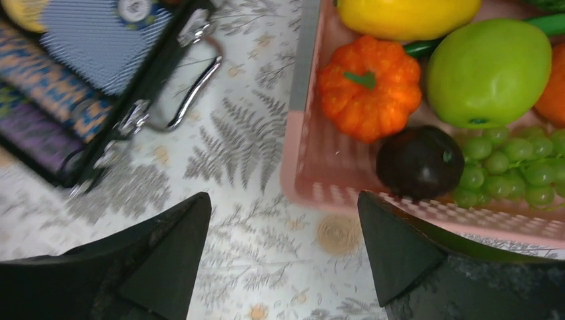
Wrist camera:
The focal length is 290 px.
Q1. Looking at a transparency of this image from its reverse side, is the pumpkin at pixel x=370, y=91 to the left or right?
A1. Left.

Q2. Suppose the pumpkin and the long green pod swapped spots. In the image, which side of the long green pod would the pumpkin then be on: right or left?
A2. Right.

